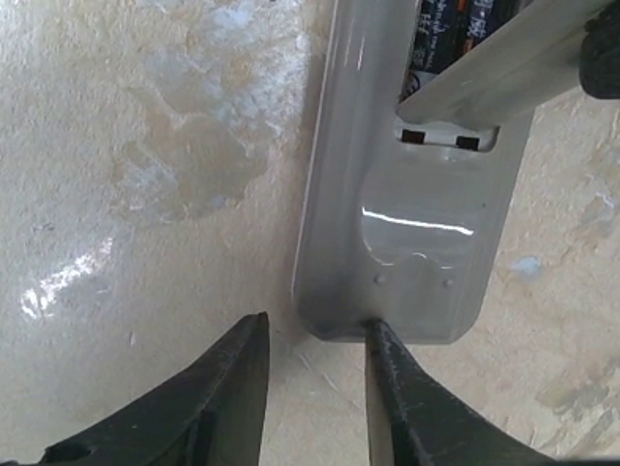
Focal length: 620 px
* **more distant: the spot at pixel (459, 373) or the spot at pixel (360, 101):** spot at pixel (459, 373)
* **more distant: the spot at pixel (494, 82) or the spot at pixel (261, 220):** spot at pixel (261, 220)
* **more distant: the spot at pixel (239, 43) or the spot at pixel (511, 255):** spot at pixel (511, 255)
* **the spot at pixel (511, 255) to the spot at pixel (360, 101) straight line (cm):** 7.1
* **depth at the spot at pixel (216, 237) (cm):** 15.5
